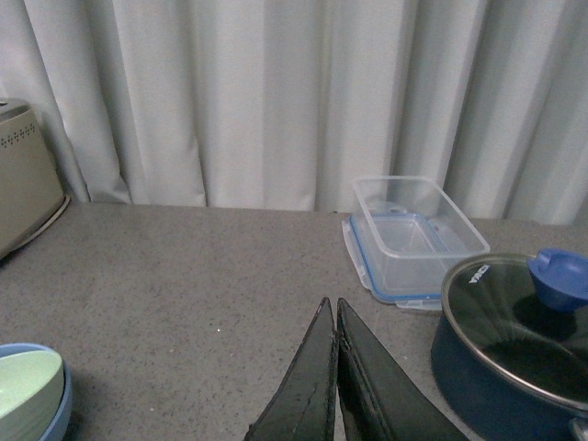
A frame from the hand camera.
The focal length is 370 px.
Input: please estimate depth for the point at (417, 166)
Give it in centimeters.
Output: ~61.3 cm.
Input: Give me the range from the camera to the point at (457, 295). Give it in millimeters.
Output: ~337 mm.
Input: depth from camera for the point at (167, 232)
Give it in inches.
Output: ~23.4 in.
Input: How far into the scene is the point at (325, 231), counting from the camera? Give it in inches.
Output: ~23.6 in.
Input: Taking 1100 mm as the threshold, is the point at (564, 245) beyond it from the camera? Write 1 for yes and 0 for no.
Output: 0
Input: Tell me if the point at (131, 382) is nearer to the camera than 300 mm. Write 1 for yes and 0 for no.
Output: 0
